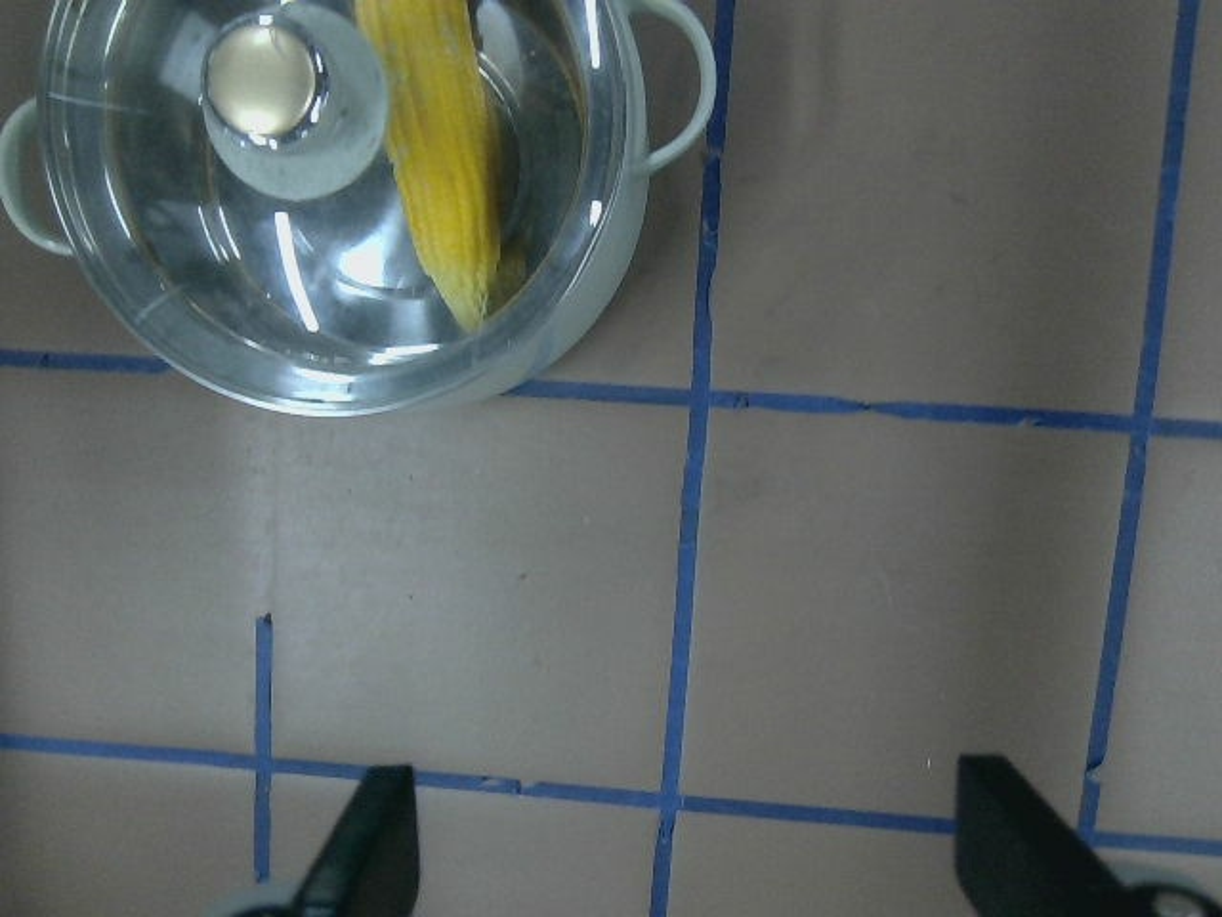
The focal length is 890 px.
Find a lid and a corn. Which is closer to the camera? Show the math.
Lid: at (239, 230), depth ≈ 44.0 cm
Corn: at (443, 151), depth ≈ 39.7 cm
Depths: 39.7 < 44.0
Closer: corn
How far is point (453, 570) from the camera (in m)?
0.52
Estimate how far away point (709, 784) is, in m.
0.52
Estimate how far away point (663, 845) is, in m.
0.53
